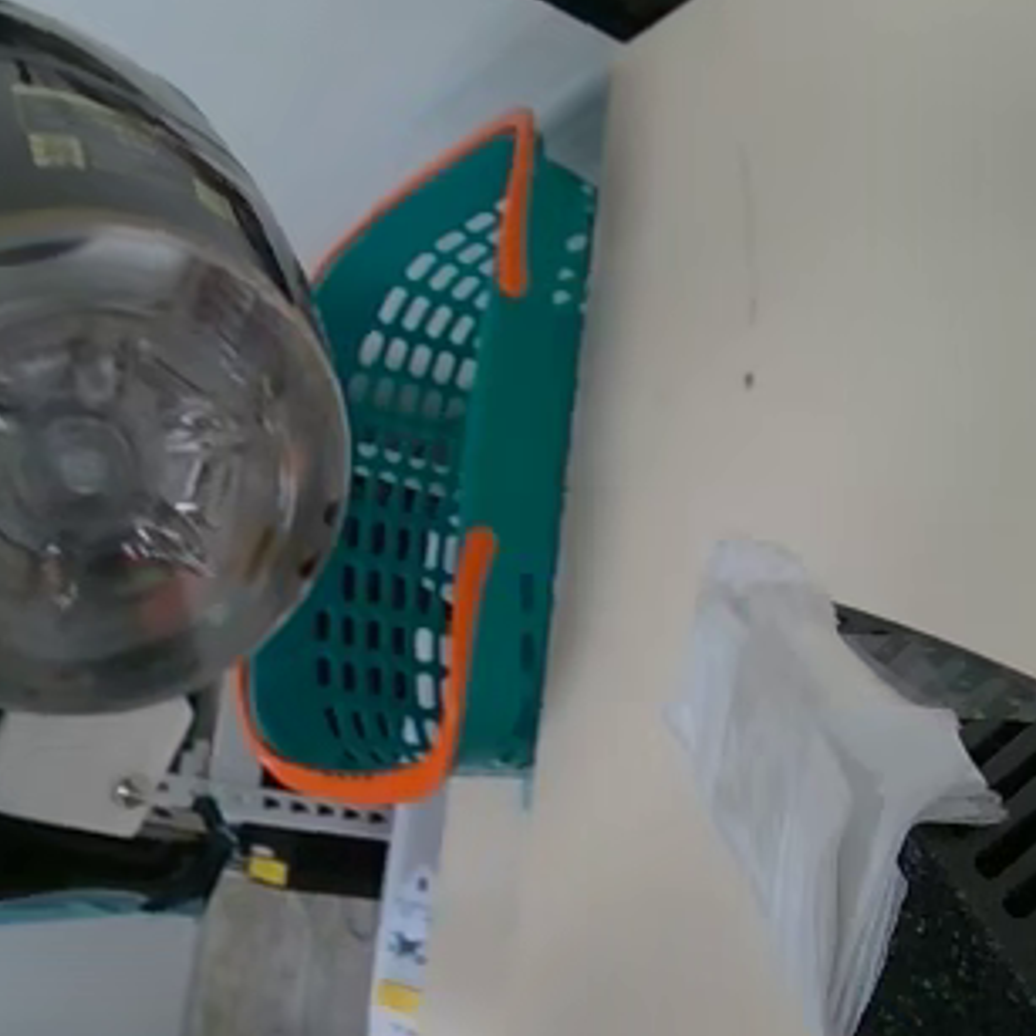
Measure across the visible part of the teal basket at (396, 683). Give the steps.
Physical span: about 38.9 cm
Edges: (379, 803), (451, 156)
Span in pixels = sqrt((451 - 379)^2 + (803 - 156)^2) = 651 px
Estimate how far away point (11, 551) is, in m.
0.150
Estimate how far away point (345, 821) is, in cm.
136.5
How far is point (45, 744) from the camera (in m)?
0.252
